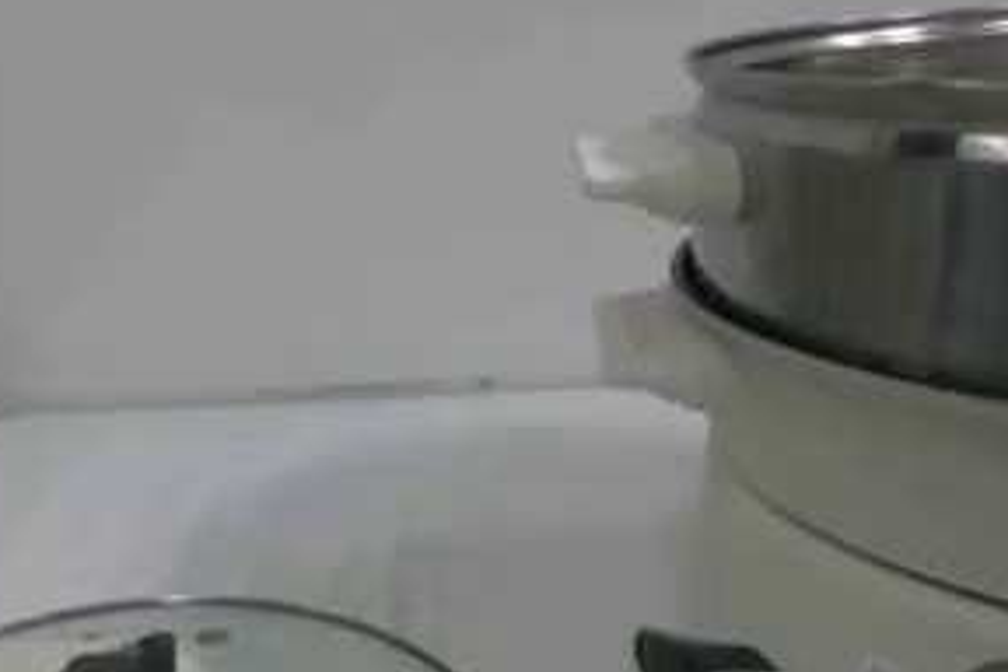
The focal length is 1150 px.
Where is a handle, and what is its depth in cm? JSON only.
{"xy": [663, 166], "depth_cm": 33.9}
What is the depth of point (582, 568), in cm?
51.0
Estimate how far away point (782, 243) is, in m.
0.314
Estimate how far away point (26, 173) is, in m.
0.706
